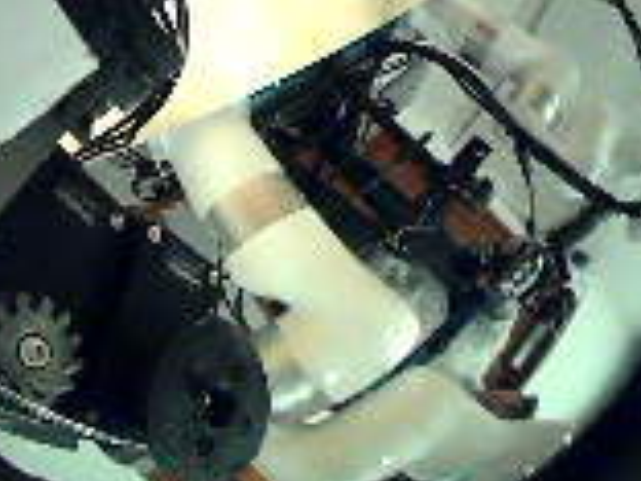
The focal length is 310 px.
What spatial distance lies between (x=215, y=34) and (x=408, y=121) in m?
1.799

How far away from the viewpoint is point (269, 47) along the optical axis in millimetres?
241

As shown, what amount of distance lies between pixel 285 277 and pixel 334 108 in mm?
555

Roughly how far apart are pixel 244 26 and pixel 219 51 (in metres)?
0.029

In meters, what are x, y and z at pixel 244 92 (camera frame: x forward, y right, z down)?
(0.281, -0.071, -0.136)

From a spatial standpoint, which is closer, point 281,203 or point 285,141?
point 281,203

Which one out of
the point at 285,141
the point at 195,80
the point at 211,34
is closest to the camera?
the point at 211,34

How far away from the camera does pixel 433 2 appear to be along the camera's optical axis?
42.7cm

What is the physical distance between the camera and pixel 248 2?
0.176 m

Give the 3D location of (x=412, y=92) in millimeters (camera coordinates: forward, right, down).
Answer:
(1595, 515, -698)

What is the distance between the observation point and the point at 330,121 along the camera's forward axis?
746 mm

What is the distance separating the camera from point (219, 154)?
0.933ft

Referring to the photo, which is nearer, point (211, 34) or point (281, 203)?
point (211, 34)

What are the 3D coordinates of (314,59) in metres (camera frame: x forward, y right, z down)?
(0.311, 0.000, -0.187)

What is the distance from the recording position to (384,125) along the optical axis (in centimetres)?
44.9

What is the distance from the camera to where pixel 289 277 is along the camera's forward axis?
0.905 feet

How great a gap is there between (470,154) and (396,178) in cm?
132.1

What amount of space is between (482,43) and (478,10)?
0.200 ft

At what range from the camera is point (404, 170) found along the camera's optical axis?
168.7 cm

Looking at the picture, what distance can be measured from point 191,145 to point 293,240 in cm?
12.9

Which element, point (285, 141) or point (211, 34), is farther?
point (285, 141)

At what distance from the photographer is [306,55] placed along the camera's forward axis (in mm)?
292

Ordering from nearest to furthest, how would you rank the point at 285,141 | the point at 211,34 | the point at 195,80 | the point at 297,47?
the point at 211,34 < the point at 195,80 < the point at 297,47 < the point at 285,141
